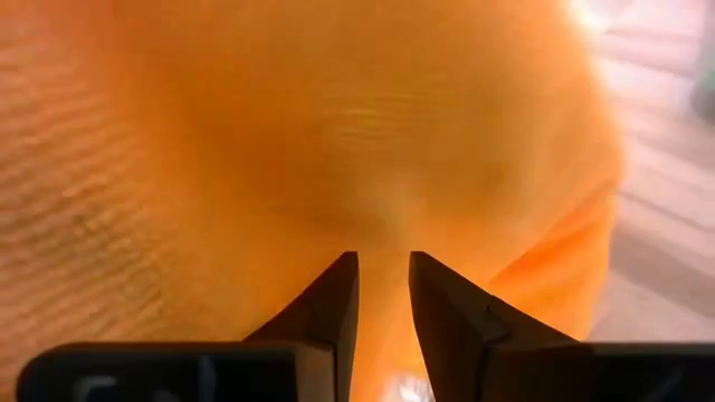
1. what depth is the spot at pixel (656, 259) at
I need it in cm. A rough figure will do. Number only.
22
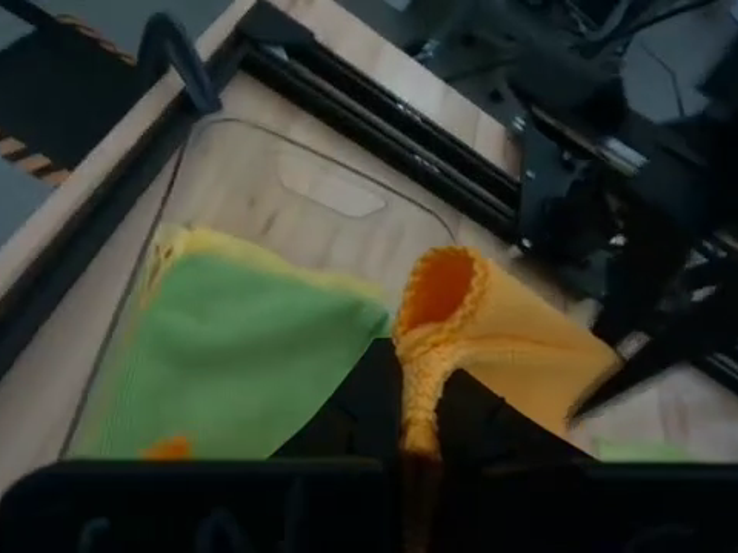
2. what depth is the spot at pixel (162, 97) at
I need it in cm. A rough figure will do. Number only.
35
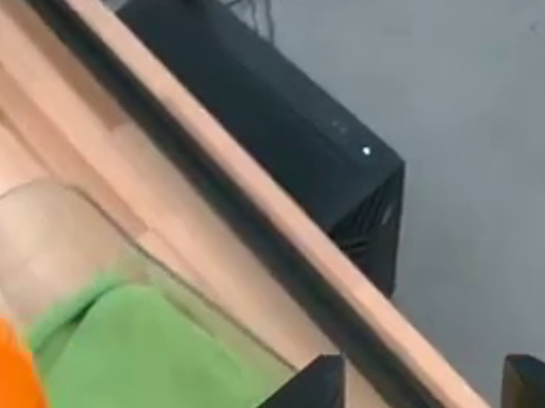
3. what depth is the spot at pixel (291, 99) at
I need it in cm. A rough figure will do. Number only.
92
